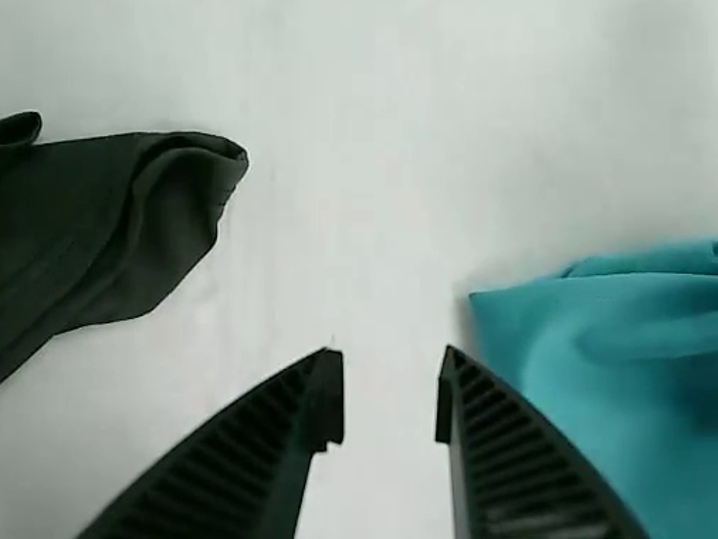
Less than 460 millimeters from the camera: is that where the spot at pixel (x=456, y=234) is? Yes.
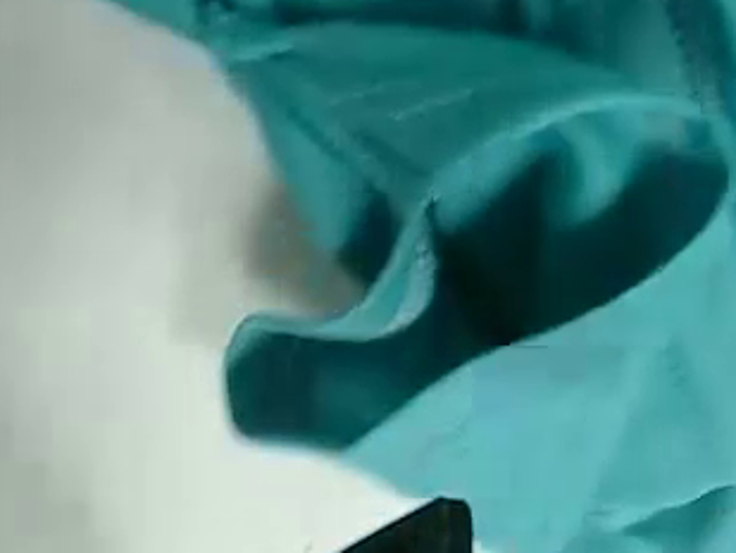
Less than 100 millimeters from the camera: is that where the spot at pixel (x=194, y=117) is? No.
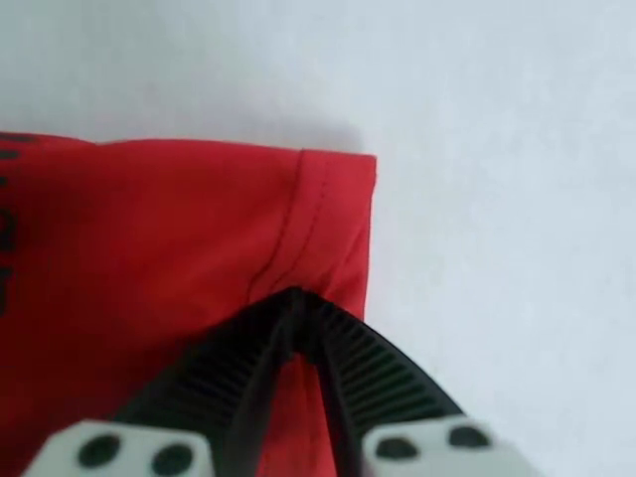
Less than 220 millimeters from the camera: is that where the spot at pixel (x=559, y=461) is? Yes.
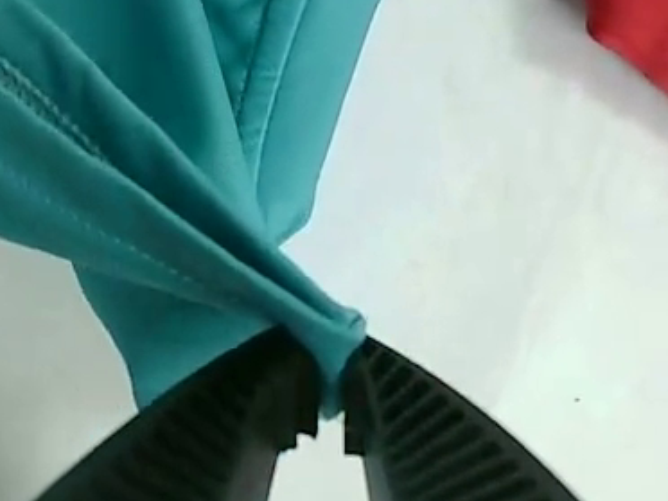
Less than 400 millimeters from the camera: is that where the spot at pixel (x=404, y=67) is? Yes.
